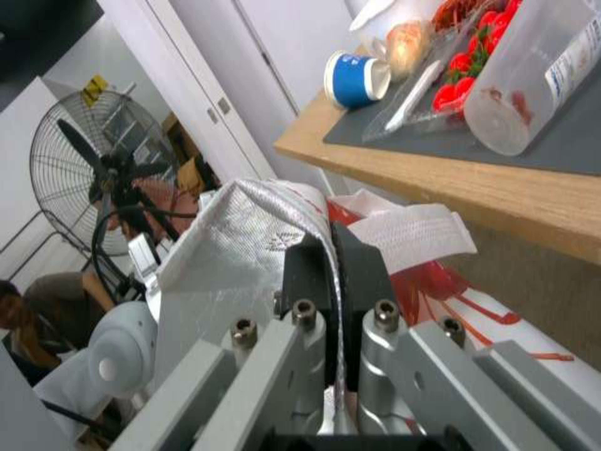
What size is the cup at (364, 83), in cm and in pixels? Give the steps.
Physical size: about 12.3 cm
Edges: (324, 76), (387, 88)
Apparent size = sqrt((387 - 324)^2 + (88 - 76)^2) = 64 px
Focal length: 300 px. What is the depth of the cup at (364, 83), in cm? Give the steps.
Depth = focal length * physical size / apparent size = 300 * 12.3 / 64 = 57.7 cm
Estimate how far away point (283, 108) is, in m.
1.335
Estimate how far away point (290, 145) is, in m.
0.799
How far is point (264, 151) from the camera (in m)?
1.332
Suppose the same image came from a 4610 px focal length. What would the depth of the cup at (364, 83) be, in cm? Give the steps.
Depth = focal length * physical size / apparent size = 4610 * 12.3 / 64 = 886.0 cm
